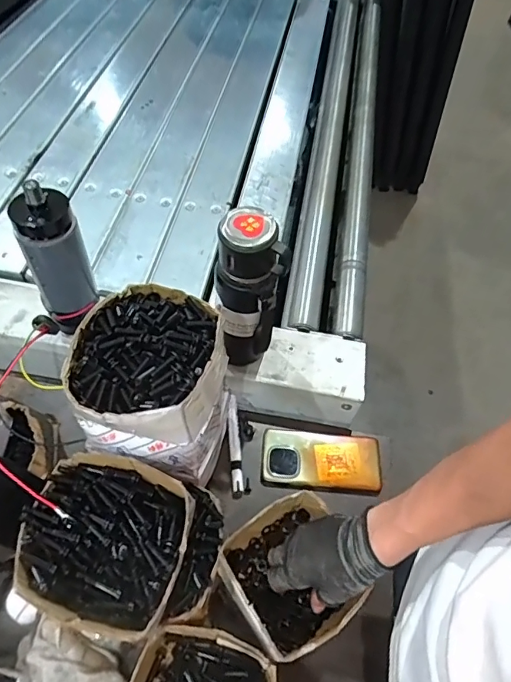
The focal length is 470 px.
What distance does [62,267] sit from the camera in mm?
597

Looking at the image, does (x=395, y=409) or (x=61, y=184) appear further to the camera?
(x=395, y=409)

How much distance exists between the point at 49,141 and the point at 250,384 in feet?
2.20

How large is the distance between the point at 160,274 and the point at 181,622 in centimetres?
49.7

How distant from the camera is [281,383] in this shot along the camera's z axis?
0.67 metres

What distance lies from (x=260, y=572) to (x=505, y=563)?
0.994 ft

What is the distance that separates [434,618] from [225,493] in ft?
0.99

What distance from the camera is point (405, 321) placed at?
1608 mm

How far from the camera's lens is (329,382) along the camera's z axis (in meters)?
0.68

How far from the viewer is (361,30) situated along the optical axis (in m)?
1.27

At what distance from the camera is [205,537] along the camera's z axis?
54.3 cm

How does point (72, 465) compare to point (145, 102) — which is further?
point (145, 102)

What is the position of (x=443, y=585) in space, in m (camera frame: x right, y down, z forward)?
(0.169, 0.220, 0.433)

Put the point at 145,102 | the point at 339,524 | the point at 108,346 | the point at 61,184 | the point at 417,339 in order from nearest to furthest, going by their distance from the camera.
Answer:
the point at 108,346 → the point at 339,524 → the point at 61,184 → the point at 145,102 → the point at 417,339

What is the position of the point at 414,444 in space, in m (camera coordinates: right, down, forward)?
(0.473, 0.307, 1.419)

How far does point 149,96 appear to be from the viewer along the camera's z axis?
1009 mm

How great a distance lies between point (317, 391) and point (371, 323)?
960 millimetres

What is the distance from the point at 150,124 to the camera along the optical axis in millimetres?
981

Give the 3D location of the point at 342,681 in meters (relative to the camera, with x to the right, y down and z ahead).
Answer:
(0.097, 0.377, 0.531)

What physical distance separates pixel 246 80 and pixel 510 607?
1090 millimetres

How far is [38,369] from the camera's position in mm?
739

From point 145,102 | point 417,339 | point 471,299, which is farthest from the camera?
point 471,299

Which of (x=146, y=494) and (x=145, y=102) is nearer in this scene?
(x=146, y=494)
